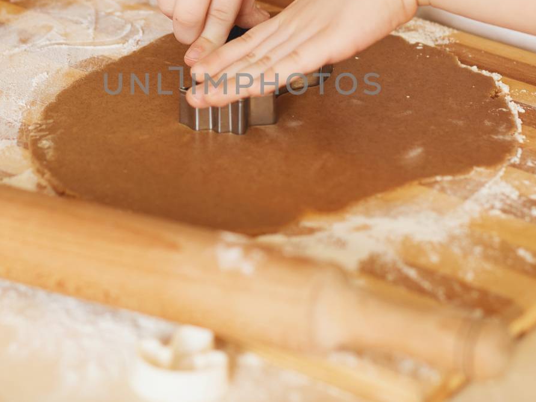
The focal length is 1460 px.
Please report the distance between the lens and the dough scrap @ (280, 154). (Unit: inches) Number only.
34

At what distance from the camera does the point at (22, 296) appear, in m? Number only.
0.78

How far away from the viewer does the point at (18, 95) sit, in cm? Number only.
93

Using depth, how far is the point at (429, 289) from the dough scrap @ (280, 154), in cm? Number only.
14

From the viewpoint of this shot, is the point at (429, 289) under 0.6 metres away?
no

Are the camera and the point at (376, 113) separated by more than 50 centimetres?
yes

